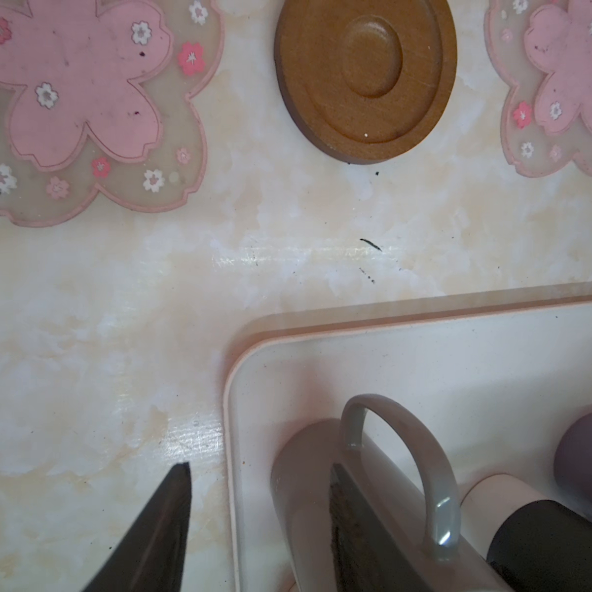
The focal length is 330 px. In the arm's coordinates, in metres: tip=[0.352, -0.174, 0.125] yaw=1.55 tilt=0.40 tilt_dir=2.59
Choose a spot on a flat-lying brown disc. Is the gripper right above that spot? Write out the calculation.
Flat-lying brown disc: at (366, 58)
Where the gripper would land: (222, 354)
Offset right in the picture: about 0.087 m
Offset up in the picture: about 0.164 m
Picture right, in the arm's axes = (cos(yaw), sin(yaw)) = (cos(1.55), sin(1.55)) = (0.021, 1.000)
Picture up, in the arm's axes = (-sin(yaw), cos(yaw)) = (-1.000, 0.021)
Move = offset right * picture right + offset up * picture up = 0.087 * (0.021, 1.000) + 0.164 * (-1.000, 0.021) = (-0.162, 0.090) m
Target = tip + move = (0.352, -0.174) + (-0.162, 0.090) = (0.190, -0.084) m
Distance to move = sqrt((-0.162)^2 + 0.090^2) = 0.185 m
Lined up (within 0.02 m)? 0.185 >= 0.02, so no
